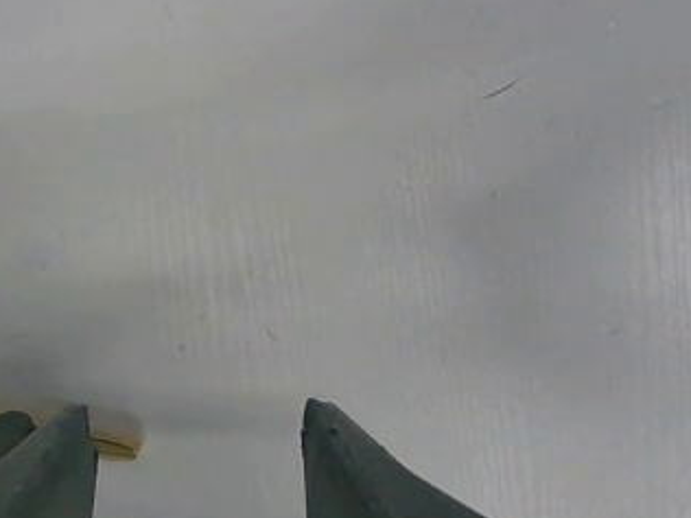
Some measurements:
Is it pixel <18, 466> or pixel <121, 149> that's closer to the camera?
pixel <18, 466>

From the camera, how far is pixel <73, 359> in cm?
37.1

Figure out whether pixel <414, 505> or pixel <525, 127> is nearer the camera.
pixel <414, 505>

